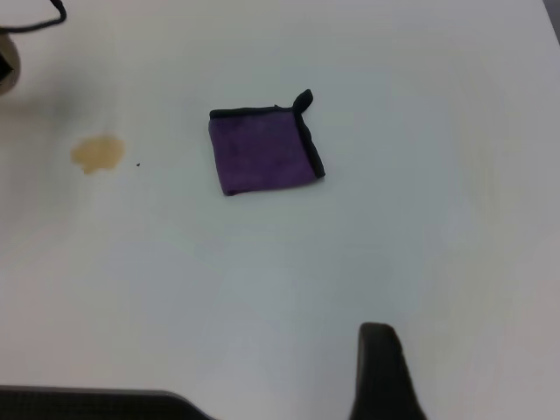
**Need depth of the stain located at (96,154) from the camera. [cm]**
About 59 centimeters

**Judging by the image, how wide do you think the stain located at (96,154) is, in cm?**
About 6 centimeters

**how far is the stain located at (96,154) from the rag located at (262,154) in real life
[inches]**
About 7 inches

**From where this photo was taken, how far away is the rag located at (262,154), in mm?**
About 589 millimeters

